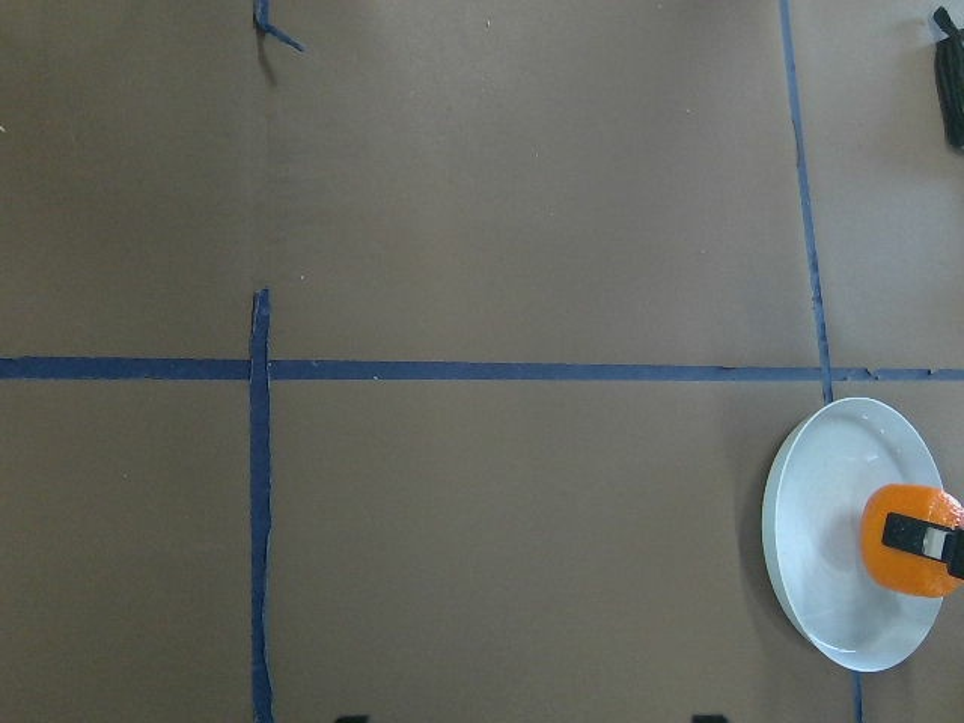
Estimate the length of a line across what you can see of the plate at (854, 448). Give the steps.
True span ≈ 18.2 cm
Opposite edges: (850, 667), (853, 398)
Span in pixels = √((853 − 850)² + (667 − 398)²) = 269 px
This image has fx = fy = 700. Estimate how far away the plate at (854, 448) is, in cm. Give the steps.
Distance = focal length × true span / span in pixels = 700 × 18.2 / 269 = 47.4 cm
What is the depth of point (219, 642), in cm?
31.0
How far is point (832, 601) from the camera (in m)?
0.482
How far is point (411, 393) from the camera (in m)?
0.366
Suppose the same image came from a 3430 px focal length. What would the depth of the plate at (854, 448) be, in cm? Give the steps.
Distance = focal length × true span / span in pixels = 3430 × 18.2 / 269 = 232.1 cm
